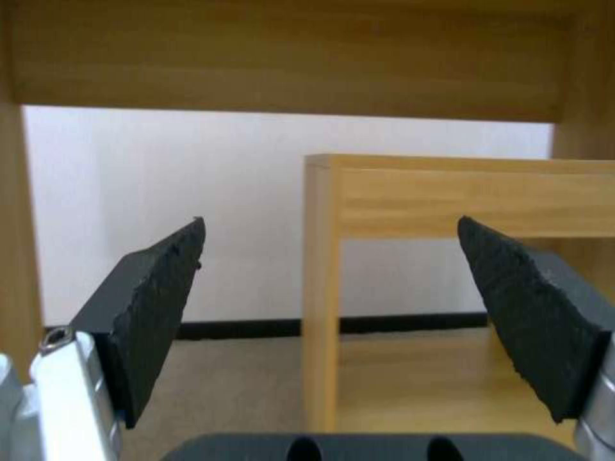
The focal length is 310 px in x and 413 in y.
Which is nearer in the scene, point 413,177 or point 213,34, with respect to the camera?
point 413,177

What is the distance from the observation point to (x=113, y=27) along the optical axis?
651 mm

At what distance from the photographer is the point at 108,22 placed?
64.8cm

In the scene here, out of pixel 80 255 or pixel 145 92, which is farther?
pixel 80 255

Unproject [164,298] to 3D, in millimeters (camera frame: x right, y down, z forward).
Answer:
(-42, 15, 91)

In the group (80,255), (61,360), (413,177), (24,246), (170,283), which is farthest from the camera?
(80,255)

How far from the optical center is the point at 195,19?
2.132ft

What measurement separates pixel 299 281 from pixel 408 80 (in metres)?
0.566

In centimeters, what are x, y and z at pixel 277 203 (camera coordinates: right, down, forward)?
(-10.0, -6.1, 99.5)

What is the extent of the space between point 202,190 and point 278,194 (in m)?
0.240

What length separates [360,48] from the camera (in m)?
0.679

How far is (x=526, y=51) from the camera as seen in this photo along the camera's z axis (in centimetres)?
69.3

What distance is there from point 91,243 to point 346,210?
3.068 ft

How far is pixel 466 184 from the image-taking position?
399mm

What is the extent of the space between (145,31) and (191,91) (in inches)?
4.98

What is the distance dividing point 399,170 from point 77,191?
0.991 metres

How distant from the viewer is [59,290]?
99.0 centimetres

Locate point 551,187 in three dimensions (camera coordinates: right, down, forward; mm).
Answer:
(318, -41, 404)

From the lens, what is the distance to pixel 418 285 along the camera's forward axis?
1.055 meters

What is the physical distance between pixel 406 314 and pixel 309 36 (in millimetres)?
743

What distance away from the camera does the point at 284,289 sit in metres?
1.029

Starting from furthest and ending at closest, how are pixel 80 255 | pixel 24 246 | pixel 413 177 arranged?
pixel 80 255 → pixel 24 246 → pixel 413 177

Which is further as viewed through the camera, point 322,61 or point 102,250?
point 102,250
